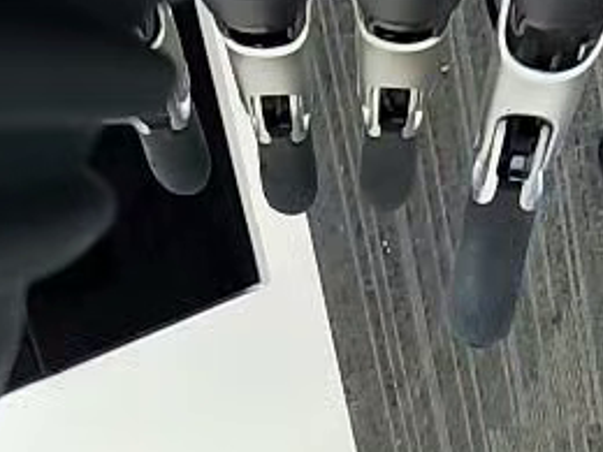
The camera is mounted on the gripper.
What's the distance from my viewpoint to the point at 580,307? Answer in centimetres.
64.0 cm
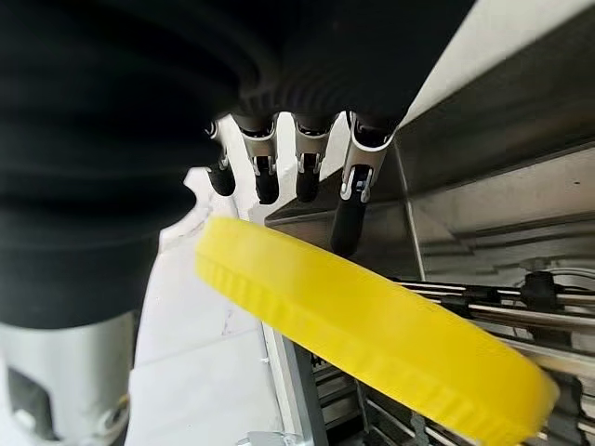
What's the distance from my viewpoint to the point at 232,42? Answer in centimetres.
5.2 cm
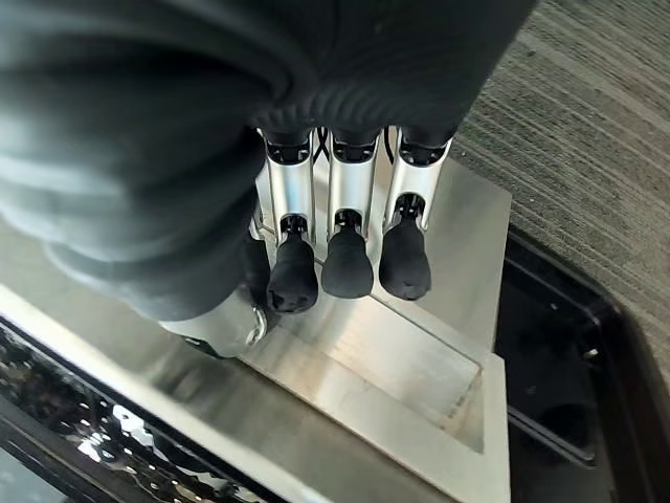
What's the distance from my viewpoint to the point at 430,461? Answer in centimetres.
11.3 cm
